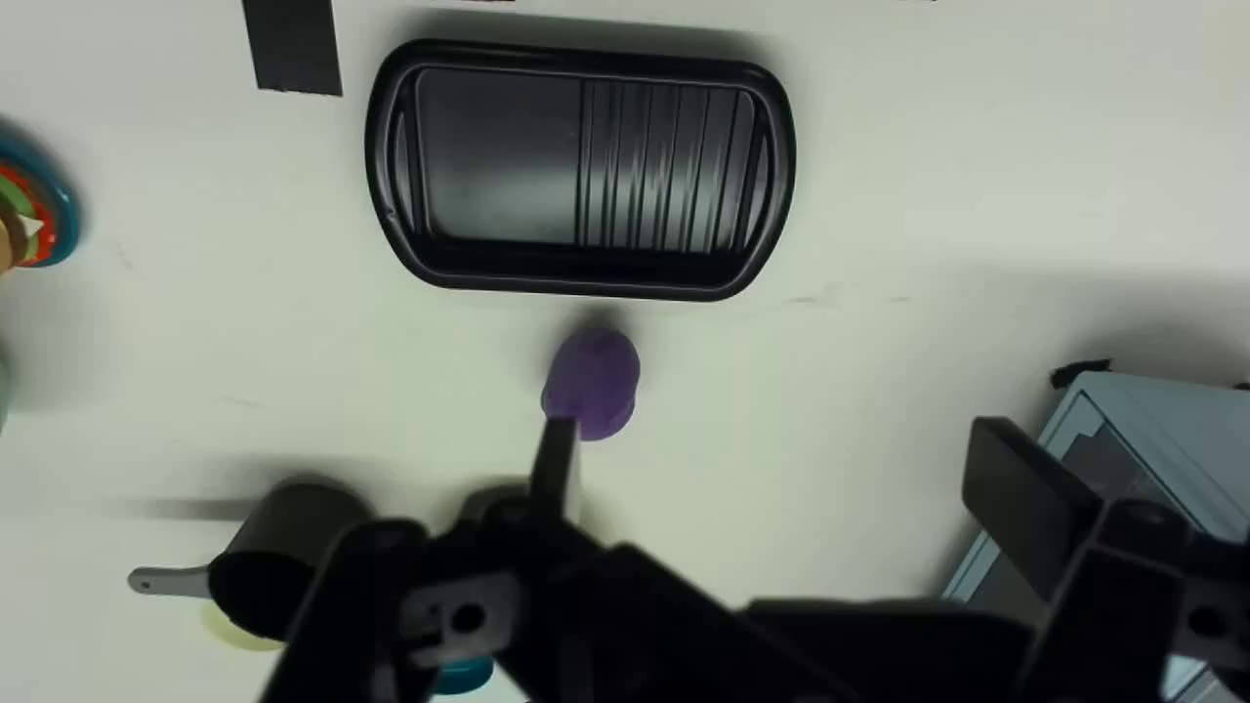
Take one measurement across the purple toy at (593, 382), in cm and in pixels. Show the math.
Physical span ≈ 6.2 cm
Edge pixels: (550, 369), (634, 395)
Span in the image = √((634 − 550)² + (395 − 369)²) = 88 px
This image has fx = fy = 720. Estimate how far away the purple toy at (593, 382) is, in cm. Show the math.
Distance from the camera = focal length × physical span ÷ span in the image = 720 × 6.2 ÷ 88 = 50.7 cm
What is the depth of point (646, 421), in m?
0.574
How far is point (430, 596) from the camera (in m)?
0.110
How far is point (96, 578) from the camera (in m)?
0.668
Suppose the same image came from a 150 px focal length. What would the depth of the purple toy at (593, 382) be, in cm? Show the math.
Distance from the camera = focal length × physical span ÷ span in the image = 150 × 6.2 ÷ 88 = 10.6 cm
